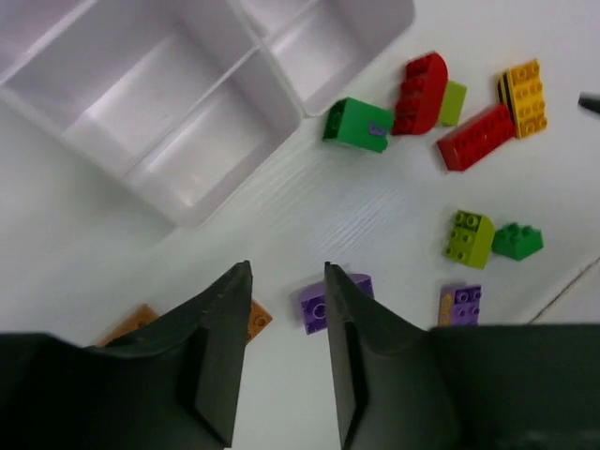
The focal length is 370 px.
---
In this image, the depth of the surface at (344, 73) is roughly 11 in.
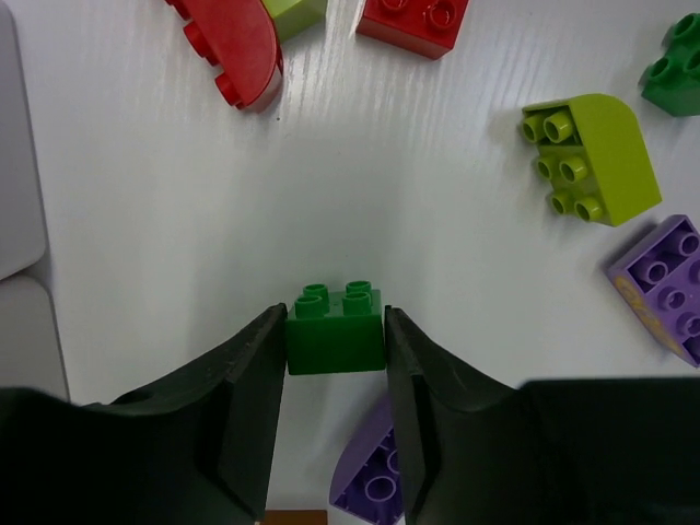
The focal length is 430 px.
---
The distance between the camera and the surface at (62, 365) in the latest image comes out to 6 in.
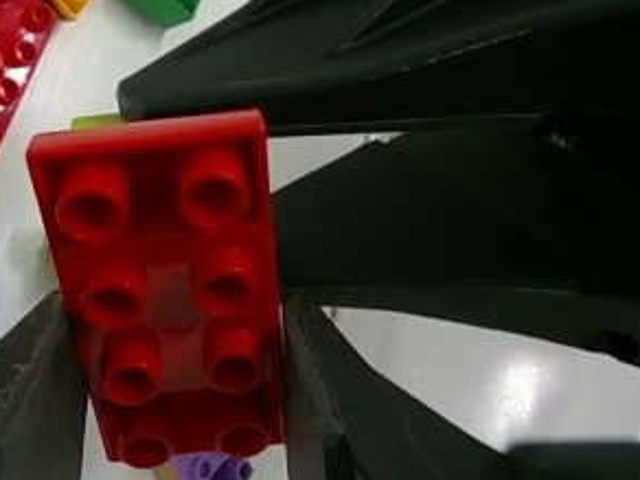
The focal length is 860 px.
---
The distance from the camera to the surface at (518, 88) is 5 in.
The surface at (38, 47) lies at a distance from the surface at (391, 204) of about 7 in.
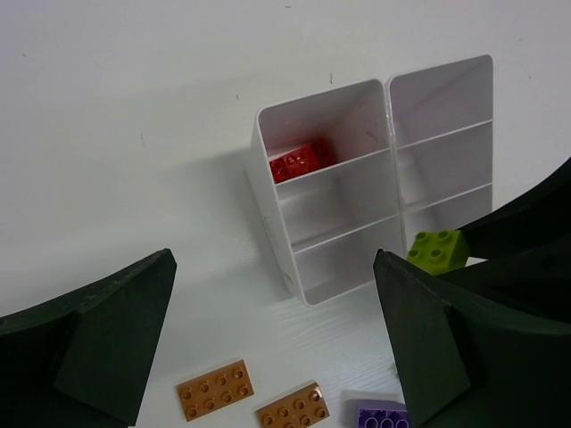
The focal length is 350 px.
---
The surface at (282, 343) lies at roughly 13 in from the camera.
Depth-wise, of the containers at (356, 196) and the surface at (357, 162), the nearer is the surface at (357, 162).
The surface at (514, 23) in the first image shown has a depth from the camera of 13 in.
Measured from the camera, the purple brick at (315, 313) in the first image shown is 12 in away.
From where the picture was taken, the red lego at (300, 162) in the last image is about 13 in away.
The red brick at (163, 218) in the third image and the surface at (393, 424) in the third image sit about 2 in from each other.
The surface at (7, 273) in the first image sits 10 in from the camera.
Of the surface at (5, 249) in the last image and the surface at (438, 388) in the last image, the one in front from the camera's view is the surface at (438, 388) in the last image.
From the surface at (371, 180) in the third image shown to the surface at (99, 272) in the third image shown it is 3 in.
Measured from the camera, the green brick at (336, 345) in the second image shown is 5 in away.
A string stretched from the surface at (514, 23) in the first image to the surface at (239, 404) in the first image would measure 16 in.
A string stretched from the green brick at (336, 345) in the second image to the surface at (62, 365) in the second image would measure 4 in.
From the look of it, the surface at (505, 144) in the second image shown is 7 in from the camera.
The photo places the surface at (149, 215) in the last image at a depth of 13 in.
